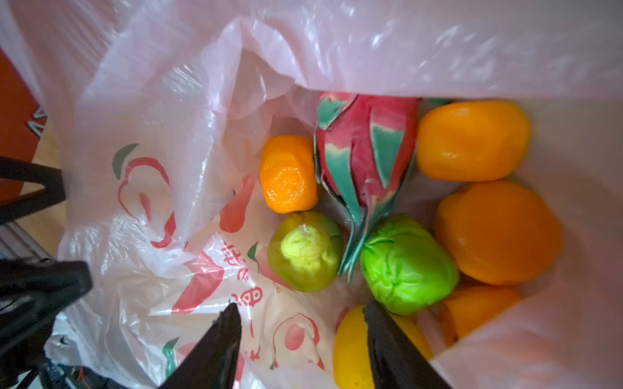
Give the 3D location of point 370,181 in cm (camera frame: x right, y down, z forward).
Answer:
(5.0, -0.5, 16.5)

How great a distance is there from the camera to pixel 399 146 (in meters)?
0.161

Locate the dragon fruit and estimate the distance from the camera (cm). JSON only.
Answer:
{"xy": [364, 151], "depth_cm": 16.2}

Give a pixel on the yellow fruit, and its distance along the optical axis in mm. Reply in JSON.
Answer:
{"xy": [348, 344], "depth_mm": 173}

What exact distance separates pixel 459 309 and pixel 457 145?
0.112m

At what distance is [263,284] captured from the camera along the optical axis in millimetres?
168

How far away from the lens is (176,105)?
0.364 feet

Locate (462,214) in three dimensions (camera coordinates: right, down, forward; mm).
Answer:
(122, 19, 167)

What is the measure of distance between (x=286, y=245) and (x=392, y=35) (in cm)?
15.2

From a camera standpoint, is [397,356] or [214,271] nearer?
[397,356]

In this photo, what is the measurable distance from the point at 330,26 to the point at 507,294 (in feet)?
0.655

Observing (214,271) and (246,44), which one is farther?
(214,271)

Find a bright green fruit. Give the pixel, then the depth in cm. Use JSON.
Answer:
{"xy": [408, 266], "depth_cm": 16.0}

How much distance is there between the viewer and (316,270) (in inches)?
7.30

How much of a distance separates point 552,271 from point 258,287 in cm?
20.1

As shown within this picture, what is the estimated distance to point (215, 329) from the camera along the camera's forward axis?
7.5cm

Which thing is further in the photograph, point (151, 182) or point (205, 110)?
point (151, 182)

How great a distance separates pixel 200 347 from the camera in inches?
2.69

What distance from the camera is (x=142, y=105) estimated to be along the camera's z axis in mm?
118

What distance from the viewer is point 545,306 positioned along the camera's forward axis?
135mm
